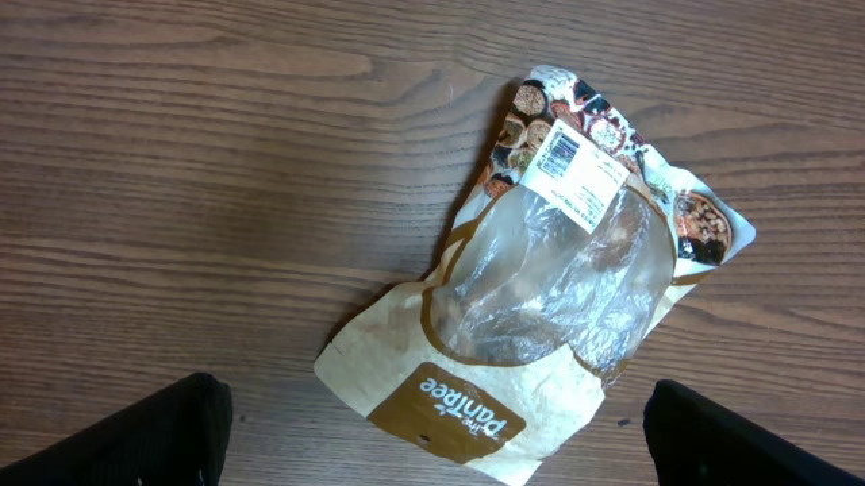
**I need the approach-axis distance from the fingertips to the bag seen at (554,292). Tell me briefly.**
4.6 inches more.

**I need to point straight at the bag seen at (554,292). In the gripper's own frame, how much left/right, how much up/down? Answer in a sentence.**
Move 2.4 inches to the right and 1.8 inches down.

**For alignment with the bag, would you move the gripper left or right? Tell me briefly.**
The bag? right.

